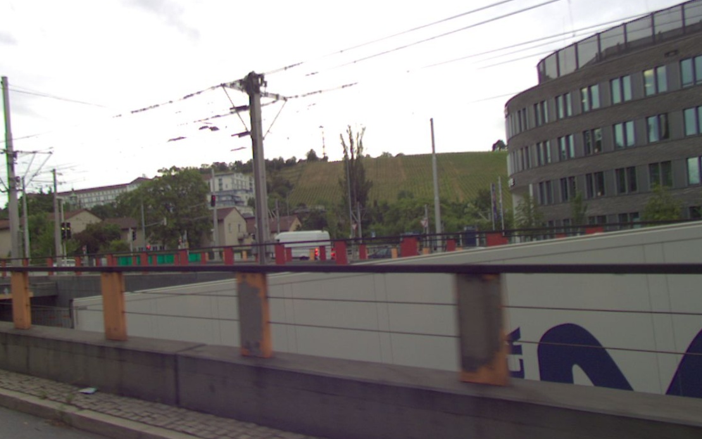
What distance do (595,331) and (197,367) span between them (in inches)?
187

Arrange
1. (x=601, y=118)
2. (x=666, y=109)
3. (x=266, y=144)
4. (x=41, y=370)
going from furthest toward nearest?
(x=601, y=118), (x=666, y=109), (x=266, y=144), (x=41, y=370)

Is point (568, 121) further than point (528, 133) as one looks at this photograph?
No

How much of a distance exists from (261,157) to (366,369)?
1815 centimetres

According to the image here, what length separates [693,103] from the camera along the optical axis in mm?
50712

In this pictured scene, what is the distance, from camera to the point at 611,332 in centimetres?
513

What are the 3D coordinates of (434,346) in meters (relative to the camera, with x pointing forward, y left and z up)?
(5.92, -0.76, -1.14)

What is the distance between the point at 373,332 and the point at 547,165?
190 feet

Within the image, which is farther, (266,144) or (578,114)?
(578,114)

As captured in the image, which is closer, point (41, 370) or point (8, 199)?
point (41, 370)

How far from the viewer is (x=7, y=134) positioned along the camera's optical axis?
1389 inches

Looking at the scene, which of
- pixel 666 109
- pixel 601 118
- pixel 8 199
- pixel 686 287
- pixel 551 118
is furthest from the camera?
pixel 551 118

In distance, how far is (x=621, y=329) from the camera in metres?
5.08

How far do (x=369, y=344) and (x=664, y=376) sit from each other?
255 cm

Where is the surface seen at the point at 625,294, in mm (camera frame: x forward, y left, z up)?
(5055, -2075, -568)

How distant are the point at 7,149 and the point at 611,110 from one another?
4613cm

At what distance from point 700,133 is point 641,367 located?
170ft

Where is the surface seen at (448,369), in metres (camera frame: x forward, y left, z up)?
(5.81, -0.87, -1.33)

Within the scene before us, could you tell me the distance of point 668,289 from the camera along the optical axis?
4909 mm

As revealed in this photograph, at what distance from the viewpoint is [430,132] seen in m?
59.1

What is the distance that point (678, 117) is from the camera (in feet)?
169

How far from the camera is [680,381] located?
4.82m

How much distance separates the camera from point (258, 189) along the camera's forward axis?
77.9 feet
